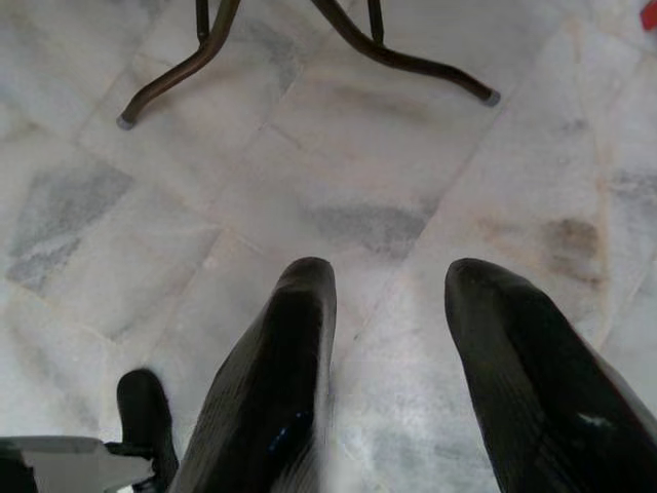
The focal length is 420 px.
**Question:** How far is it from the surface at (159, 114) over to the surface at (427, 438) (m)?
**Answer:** It's about 0.693 metres.

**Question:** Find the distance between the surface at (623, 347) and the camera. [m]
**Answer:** Close to 0.640 metres.

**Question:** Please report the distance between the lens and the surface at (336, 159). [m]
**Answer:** Estimated at 0.697 metres.

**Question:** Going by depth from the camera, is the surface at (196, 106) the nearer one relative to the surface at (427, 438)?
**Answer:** no

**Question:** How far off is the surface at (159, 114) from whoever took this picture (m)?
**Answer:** 0.729 metres or so.

